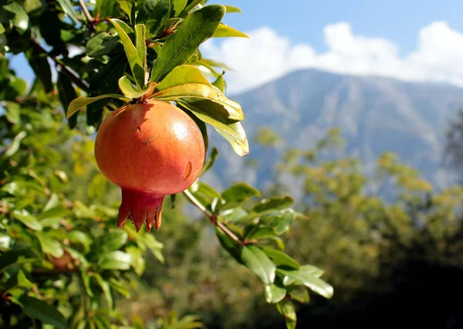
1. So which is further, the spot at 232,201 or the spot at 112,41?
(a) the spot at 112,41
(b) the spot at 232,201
b
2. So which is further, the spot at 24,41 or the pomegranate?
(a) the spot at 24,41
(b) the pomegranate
a
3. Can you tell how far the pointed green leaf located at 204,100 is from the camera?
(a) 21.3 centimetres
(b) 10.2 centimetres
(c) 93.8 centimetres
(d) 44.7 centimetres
d
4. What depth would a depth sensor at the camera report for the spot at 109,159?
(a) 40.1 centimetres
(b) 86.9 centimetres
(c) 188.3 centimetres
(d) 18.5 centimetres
a
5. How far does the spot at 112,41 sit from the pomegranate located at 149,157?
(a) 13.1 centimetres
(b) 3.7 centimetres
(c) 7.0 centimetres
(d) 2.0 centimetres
a
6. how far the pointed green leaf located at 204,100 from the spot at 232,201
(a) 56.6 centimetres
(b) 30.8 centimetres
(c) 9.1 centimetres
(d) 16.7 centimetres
d
